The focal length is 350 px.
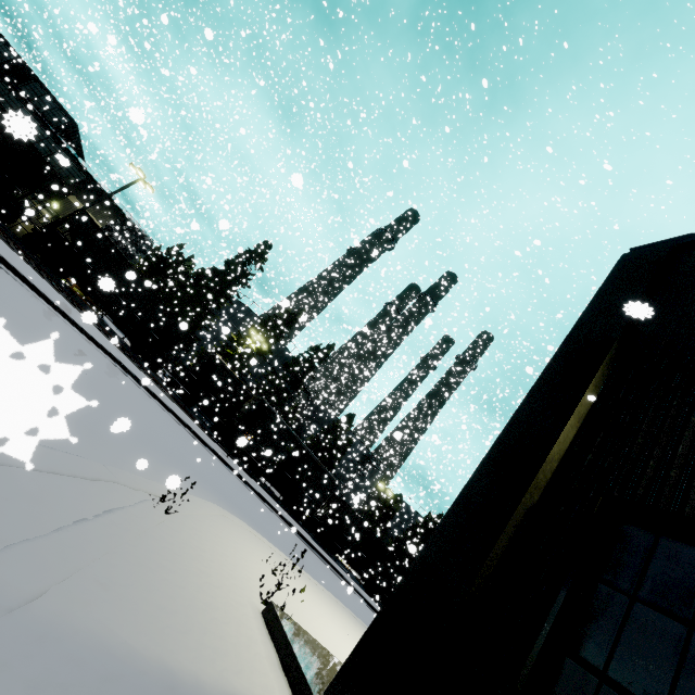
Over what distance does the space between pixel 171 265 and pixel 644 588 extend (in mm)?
38761

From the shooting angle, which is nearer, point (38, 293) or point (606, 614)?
point (606, 614)

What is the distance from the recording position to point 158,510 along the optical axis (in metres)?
4.44

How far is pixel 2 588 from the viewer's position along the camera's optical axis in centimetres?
175

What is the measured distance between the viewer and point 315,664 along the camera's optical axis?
4141 millimetres

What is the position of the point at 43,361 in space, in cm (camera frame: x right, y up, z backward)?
(-45, -2, -51)

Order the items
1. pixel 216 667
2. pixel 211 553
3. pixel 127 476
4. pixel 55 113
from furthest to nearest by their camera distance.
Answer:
pixel 55 113 > pixel 211 553 > pixel 127 476 > pixel 216 667

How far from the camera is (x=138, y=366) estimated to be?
23.8 metres

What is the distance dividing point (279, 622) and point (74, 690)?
3273mm

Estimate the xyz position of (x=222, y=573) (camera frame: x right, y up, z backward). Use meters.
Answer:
(-1.67, -3.02, -4.64)

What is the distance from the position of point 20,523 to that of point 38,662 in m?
0.98

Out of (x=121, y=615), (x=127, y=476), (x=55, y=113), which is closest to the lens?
(x=121, y=615)

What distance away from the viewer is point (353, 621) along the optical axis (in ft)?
36.6

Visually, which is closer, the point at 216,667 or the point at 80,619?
the point at 80,619

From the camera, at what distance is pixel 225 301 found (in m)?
41.9

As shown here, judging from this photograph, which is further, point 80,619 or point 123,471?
point 123,471

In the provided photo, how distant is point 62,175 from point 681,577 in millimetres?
41566

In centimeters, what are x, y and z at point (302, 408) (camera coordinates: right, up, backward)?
(-739, -1006, -5700)

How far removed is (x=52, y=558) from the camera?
7.20 feet

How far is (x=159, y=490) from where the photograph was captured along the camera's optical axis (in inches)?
203

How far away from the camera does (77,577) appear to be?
2285mm

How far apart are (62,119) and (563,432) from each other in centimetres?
4619

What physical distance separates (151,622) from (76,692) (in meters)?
0.98
